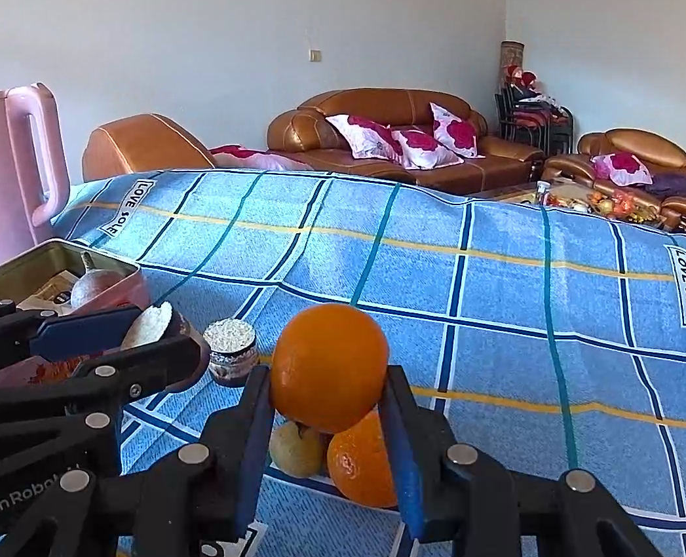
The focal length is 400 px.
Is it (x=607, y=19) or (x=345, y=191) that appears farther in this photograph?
(x=607, y=19)

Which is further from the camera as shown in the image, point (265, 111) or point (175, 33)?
point (265, 111)

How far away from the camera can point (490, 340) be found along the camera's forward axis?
273 millimetres

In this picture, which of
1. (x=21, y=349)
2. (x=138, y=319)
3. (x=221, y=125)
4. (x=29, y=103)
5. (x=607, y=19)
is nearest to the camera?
(x=21, y=349)

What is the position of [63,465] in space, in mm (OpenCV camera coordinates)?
(-65, 45, 70)

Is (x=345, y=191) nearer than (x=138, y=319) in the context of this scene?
No

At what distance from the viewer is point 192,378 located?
158 millimetres

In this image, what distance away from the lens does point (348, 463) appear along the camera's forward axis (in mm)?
161

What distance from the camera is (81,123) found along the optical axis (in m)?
1.784

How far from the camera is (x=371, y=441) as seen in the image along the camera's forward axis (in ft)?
0.532

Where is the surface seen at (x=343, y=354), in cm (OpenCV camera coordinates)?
(0.0, 2.0, 10.6)

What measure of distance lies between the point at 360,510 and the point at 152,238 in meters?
0.357

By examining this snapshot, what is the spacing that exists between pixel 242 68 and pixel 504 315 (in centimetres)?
251.3

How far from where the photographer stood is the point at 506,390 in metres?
0.228

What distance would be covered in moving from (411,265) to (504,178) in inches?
107.87

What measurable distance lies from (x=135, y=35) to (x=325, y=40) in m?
1.339

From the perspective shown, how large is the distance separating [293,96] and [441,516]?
111.68 inches

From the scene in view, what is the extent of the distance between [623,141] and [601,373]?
3.680 metres

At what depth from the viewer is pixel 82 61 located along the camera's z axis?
1.640 metres

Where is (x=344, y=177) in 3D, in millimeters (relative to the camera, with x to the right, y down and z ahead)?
(3, -110, 428)

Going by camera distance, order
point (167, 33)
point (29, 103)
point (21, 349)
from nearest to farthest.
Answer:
point (21, 349)
point (29, 103)
point (167, 33)

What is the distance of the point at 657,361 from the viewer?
0.244 metres

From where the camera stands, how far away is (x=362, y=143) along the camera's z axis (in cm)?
223.0
